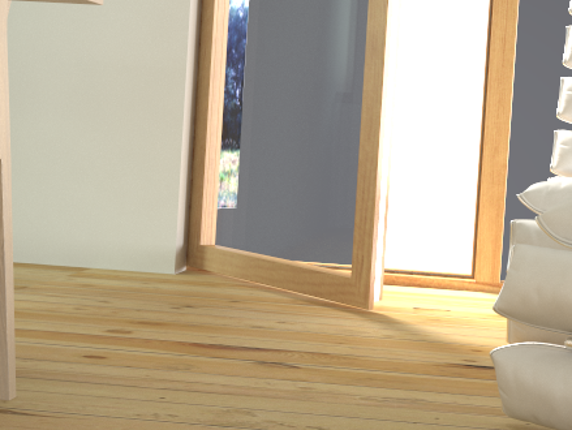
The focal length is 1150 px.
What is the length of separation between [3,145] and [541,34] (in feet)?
6.96

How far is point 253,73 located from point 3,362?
1.74 m

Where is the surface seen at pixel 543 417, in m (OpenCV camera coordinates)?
(0.41, 0.32, 1.79)

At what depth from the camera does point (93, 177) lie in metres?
3.70

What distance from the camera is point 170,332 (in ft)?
8.60

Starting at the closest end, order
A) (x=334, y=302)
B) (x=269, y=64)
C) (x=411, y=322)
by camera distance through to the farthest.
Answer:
1. (x=411, y=322)
2. (x=334, y=302)
3. (x=269, y=64)

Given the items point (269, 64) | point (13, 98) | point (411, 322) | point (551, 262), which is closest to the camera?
point (551, 262)

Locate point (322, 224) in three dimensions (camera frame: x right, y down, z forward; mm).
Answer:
(102, 27, 3203)

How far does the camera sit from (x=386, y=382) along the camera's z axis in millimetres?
2192

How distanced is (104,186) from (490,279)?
124cm

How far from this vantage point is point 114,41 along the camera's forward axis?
3662 millimetres

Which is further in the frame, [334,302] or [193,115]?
[193,115]

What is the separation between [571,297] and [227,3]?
7.00 feet

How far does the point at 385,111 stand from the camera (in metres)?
2.98

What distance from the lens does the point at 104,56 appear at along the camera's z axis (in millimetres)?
3671

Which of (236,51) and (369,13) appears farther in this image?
(236,51)

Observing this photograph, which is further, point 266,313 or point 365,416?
point 266,313

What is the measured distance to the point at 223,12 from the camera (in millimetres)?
3643

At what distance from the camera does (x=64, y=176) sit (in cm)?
372

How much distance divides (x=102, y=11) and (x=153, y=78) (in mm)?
265

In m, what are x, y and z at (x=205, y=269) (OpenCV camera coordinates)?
(-0.25, 0.17, 3.69)

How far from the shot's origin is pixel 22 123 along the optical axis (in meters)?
3.73

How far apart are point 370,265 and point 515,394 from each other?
3.93 ft
